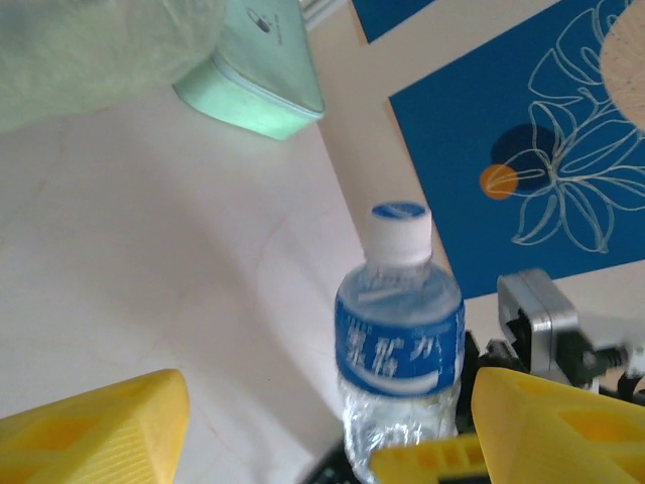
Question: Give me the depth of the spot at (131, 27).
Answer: Along the camera's viewing axis, the spot at (131, 27) is 12.5 cm out.

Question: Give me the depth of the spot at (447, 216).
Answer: Along the camera's viewing axis, the spot at (447, 216) is 74.3 cm out.

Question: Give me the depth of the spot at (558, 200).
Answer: Along the camera's viewing axis, the spot at (558, 200) is 64.4 cm out.

